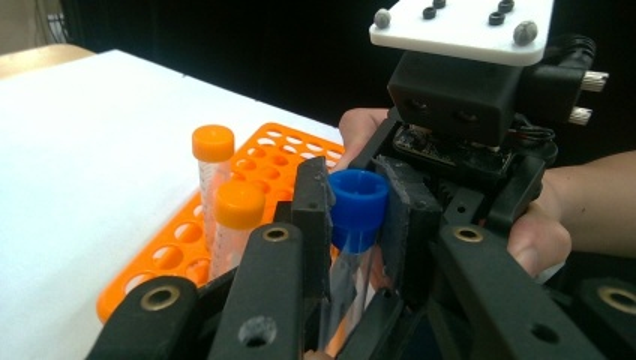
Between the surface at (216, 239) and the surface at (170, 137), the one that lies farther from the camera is the surface at (170, 137).
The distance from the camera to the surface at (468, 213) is 13 cm.
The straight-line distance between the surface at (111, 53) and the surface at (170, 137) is 25 cm.
